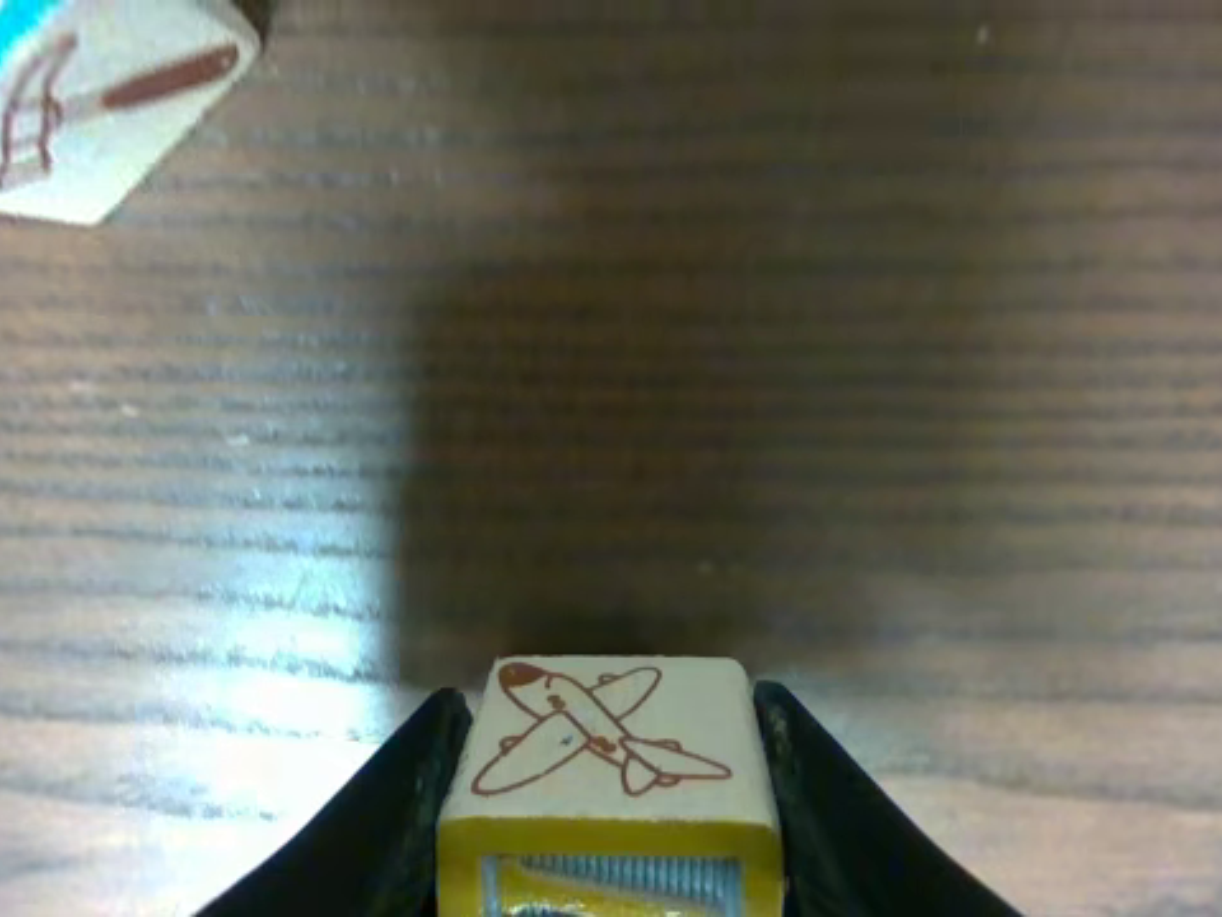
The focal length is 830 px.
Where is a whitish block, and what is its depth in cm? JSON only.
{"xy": [612, 816], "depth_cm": 7.3}
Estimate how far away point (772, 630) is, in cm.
10.5
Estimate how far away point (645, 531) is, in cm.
10.3
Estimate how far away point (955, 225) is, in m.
0.097
